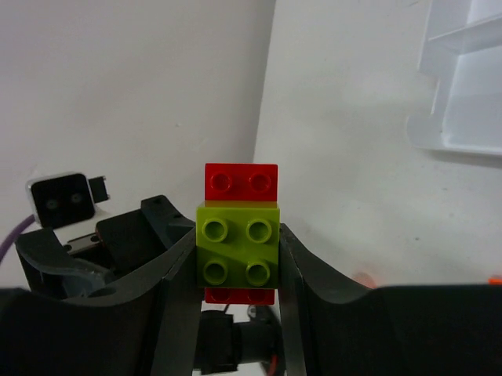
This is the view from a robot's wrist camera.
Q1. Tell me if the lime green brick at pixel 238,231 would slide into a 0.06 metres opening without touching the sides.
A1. yes

